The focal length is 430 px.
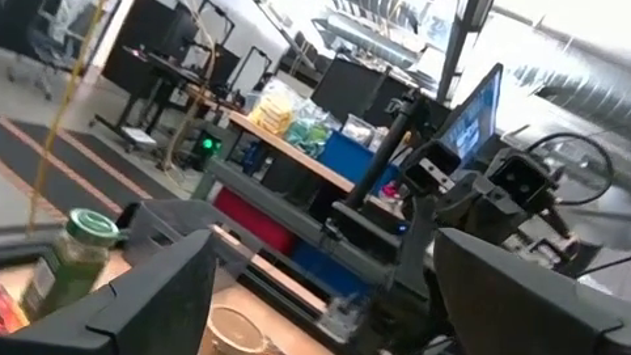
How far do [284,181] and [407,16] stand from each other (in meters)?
2.55

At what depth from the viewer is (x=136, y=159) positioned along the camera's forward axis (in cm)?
426.6

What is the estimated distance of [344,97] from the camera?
287.8cm

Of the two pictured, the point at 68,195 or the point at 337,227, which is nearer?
the point at 337,227

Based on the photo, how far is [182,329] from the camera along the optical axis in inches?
3.27

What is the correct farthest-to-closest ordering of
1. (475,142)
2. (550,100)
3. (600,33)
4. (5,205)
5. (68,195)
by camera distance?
(550,100)
(600,33)
(68,195)
(5,205)
(475,142)

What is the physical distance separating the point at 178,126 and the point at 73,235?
5.10 metres

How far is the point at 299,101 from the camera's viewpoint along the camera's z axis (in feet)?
8.52

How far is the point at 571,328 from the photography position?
0.212 feet

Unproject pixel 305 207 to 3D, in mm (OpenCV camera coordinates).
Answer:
(-70, 196, 2765)

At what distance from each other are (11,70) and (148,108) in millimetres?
1609

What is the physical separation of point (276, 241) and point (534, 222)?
210.1cm

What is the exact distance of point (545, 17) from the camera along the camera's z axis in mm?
3785

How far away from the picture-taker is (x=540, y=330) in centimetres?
7.1

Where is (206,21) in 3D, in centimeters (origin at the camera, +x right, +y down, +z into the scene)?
(-141.8, -201.2, 537.5)

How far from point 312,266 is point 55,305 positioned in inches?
83.35

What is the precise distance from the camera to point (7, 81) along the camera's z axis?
4.10 m

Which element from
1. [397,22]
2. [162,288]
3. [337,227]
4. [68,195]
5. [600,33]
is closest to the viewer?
[162,288]

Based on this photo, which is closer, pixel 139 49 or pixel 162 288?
pixel 162 288

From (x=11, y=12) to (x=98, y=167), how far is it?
270.7 centimetres

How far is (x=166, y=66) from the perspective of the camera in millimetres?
4481

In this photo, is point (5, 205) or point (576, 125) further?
point (576, 125)

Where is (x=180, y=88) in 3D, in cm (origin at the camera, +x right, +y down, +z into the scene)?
(-166.0, -108.7, 506.3)
